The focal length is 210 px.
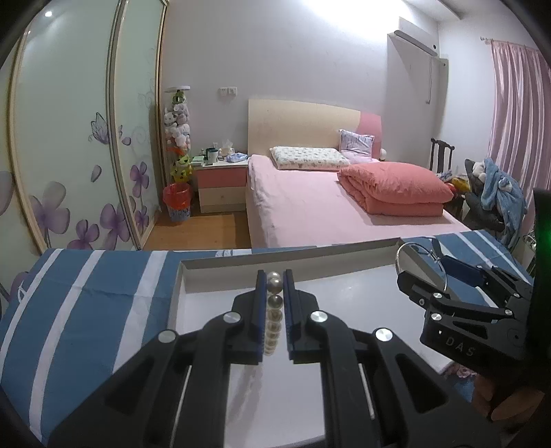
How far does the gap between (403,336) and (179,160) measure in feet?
6.523

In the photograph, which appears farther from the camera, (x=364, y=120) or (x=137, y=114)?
(x=364, y=120)

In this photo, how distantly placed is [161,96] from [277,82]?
1122mm

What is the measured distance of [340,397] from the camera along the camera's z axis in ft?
0.126

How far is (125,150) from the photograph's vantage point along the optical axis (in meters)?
1.113

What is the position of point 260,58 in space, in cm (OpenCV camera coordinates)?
(-13.7, -157.8, 155.2)

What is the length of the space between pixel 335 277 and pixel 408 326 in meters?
0.118

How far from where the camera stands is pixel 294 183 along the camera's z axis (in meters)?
1.425

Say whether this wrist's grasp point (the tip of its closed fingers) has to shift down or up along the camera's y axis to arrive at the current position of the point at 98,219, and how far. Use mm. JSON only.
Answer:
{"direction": "up", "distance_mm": 68}

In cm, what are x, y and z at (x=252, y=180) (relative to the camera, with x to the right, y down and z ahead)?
(-16.0, -32.4, 151.6)

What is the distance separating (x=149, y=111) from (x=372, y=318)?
6.726 feet

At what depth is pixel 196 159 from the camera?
5.836 ft

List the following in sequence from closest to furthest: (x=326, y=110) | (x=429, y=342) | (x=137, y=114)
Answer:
(x=429, y=342), (x=137, y=114), (x=326, y=110)

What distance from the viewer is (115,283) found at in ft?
0.728

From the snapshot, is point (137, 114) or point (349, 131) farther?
point (349, 131)

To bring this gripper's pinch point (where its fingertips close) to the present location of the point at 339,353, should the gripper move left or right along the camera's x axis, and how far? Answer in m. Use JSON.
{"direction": "right", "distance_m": 0.020}

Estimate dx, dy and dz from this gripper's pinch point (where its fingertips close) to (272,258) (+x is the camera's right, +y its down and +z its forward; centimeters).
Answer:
(-0.3, 0.7, 12.7)

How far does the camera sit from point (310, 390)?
0.461ft

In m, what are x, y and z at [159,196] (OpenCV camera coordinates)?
(-1.136, -0.282, 1.854)

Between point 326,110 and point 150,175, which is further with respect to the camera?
point 326,110

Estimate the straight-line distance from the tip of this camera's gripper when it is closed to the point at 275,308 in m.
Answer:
0.024

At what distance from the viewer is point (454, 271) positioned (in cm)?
15.5

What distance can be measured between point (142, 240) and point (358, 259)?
1.621m

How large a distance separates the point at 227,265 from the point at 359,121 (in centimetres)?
225.1

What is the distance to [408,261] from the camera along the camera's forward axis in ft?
0.905

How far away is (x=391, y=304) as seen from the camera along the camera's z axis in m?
0.223

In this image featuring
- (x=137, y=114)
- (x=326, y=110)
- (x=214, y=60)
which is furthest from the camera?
(x=326, y=110)
